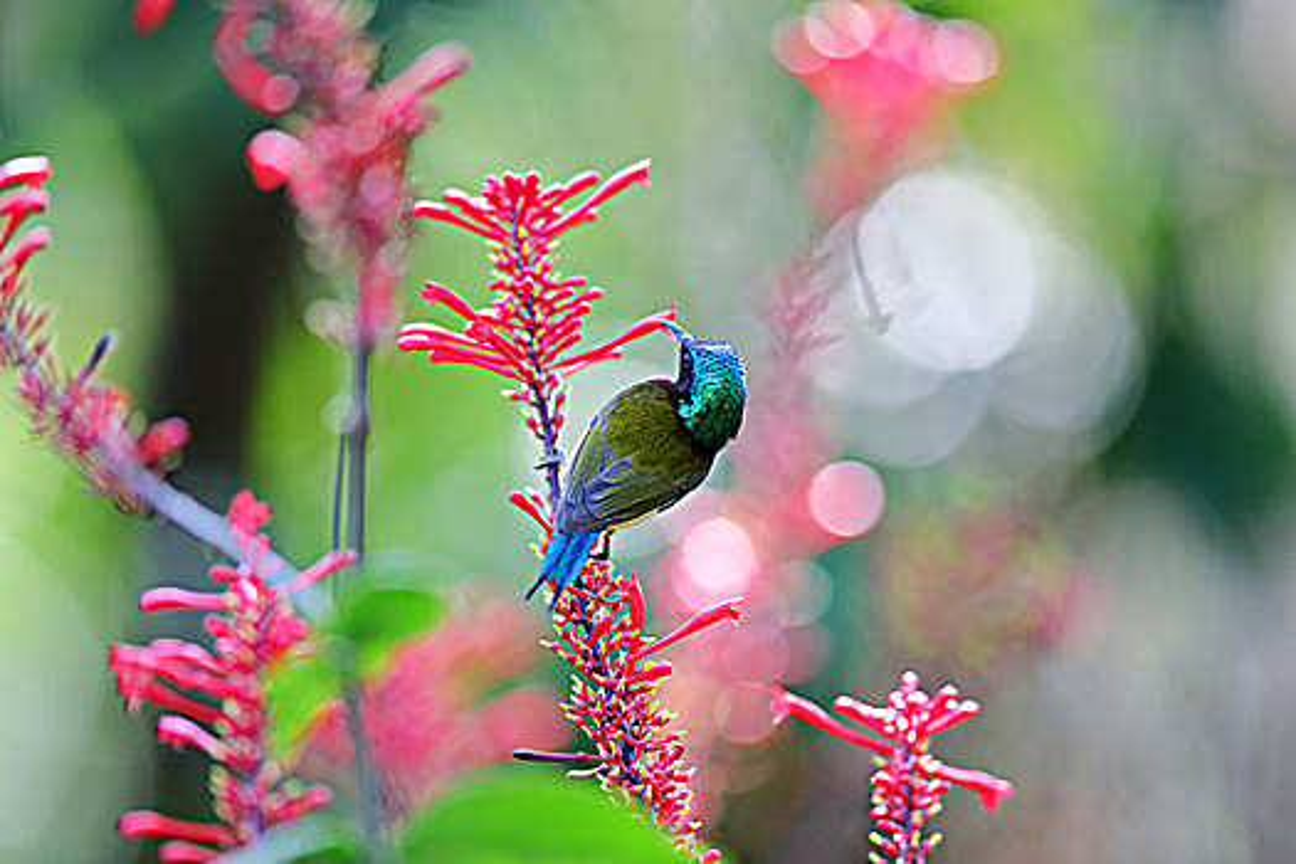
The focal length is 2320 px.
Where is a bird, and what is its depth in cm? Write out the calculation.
Position in the image: (645, 452)
Endpoints: (527, 598), (731, 346)
Apparent size = √((731 - 527)² + (598 - 346)²) = 324 px
Actual size ≈ 8.5 cm
Depth = focal length · actual size / apparent size = 2320 · 8.5 / 324 = 60.9 cm
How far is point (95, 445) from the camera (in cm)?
63.7
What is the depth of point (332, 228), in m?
0.59
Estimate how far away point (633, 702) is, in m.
0.54
